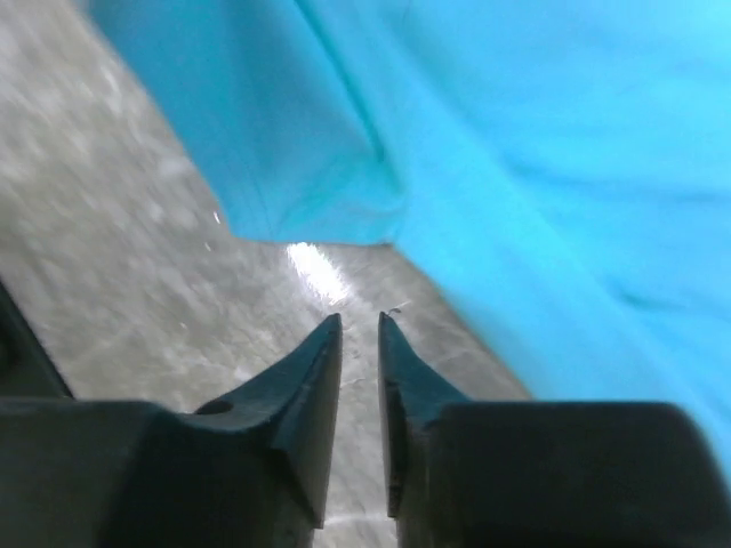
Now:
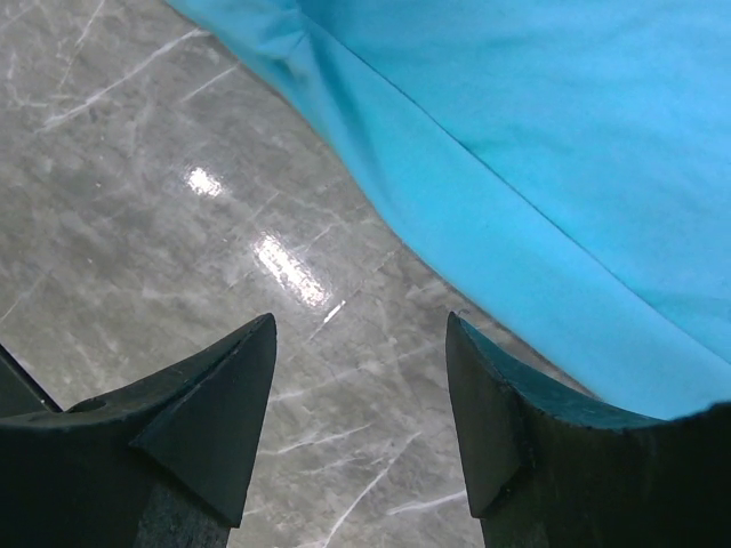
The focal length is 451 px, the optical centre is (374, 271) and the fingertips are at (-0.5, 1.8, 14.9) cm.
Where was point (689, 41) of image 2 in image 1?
out of view
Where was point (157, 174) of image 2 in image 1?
[275, 250]
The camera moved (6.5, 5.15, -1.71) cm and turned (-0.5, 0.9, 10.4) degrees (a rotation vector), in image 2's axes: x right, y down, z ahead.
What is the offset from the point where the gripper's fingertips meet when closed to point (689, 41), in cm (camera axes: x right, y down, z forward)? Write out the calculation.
Same point in image 1: out of view, so can't triangulate
Depth by eye ~ 20.9 cm
Right of the camera ~ 14.8 cm
Down from the camera ~ -10.8 cm
Offset = (right, down, depth) - fingertips = (14.8, -10.8, 20.9) - (-0.5, 1.8, 14.9) = (15.3, -12.6, 6.0) cm
Between the fingers? no
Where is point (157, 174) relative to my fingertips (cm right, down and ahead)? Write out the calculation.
Same point in image 1: (275, 250)
Lens distortion: small
Corrected for the turn = (275, 250) rotated by (0.5, -0.9, -10.4) degrees = (265, 265)
Shift in x = 265 - 157 = 108 px
Pixels from centre = 265 - 374 = -109 px
Depth = (focal length * move right - pixels from centre * move ahead) / shift = (451 * 6.5 - (-109) * (-1.71)) / 108 = (2931.5 - 186.39) / 108 = 2745.11 / 108 = 25.4 cm
Right of the camera ~ -12.4 cm
Down from the camera ~ -5.6 cm
Offset = (right, down, depth) - fingertips = (-12.4, -5.6, 25.4) - (-0.5, 1.8, 14.9) = (-11.9, -7.4, 10.5) cm
Between the fingers? no
